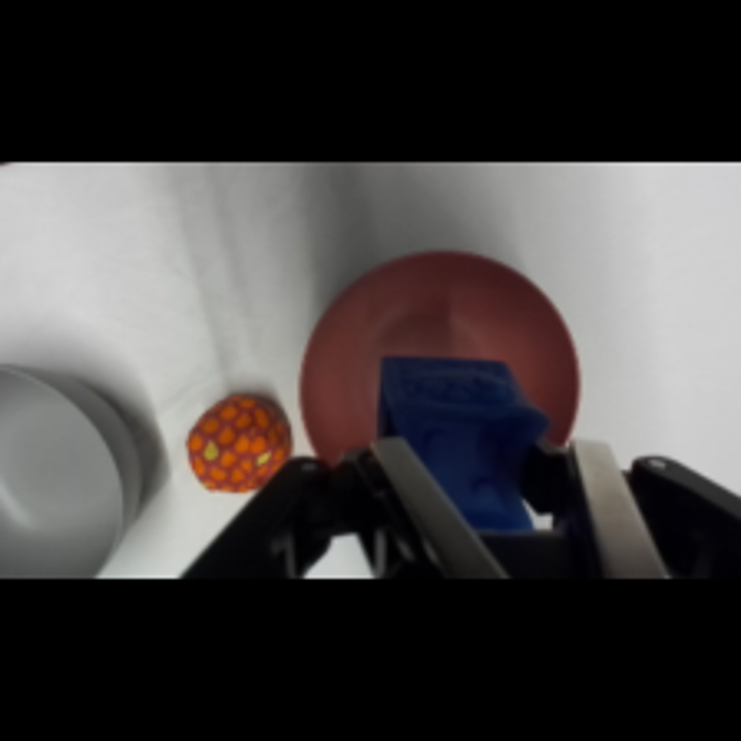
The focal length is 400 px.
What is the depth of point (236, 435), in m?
0.26
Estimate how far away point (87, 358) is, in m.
0.30
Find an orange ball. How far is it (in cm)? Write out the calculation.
Location: (239, 441)
Endpoints: (190, 443), (289, 443)
Span in the image = 289 − 190 = 99 px
Physical span ≈ 6.5 cm
Distance from the camera = focal length × physical span / span in the image = 400 × 6.5 / 99 = 26.3 cm
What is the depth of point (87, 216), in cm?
28.9
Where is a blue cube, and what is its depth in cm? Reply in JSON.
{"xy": [458, 441], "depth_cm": 13.3}
